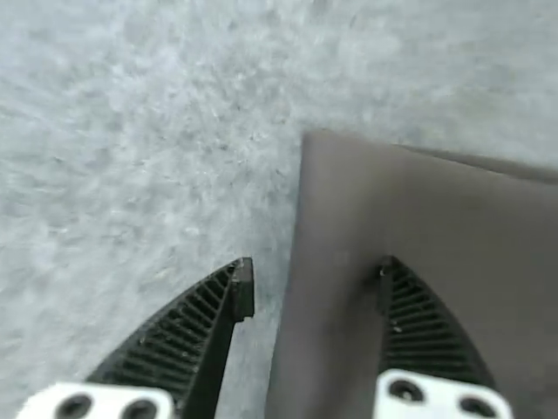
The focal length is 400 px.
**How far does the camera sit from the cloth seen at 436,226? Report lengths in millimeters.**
About 133 millimeters.

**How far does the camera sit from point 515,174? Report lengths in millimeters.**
About 140 millimeters.

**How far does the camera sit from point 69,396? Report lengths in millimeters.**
About 71 millimeters.

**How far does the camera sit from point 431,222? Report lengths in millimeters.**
About 133 millimeters.

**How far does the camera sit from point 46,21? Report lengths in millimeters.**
About 119 millimeters.

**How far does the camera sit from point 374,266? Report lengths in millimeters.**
About 134 millimeters.

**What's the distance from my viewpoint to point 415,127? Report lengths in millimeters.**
Close to 135 millimeters.

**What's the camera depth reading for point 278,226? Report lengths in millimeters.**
Around 136 millimeters.

